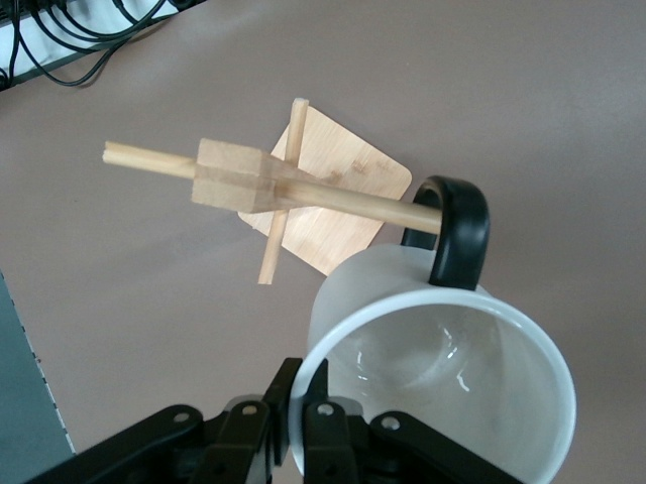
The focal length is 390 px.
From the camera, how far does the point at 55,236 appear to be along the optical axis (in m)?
0.529

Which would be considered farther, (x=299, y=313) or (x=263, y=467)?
(x=299, y=313)

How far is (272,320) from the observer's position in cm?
51.1

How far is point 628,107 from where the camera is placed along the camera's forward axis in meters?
0.440

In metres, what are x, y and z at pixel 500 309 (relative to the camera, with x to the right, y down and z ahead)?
(0.056, 0.020, 0.125)

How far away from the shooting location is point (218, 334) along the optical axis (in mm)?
520

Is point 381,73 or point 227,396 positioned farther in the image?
point 227,396

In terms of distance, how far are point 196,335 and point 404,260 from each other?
43.3 centimetres

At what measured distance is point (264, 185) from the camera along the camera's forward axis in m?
0.157

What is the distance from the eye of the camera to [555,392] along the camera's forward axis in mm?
138

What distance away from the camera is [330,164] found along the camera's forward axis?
470 millimetres

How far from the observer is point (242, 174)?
5.96 inches

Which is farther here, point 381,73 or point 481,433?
point 381,73

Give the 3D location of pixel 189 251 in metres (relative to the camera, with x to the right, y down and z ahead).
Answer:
(-0.179, 0.007, 0.512)

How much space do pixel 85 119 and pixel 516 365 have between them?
22.29 inches

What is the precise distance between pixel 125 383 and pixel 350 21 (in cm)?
55.9

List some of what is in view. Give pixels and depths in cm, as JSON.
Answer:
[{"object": "rack peg", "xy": [344, 196], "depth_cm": 16.7}]

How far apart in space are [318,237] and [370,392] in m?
0.288
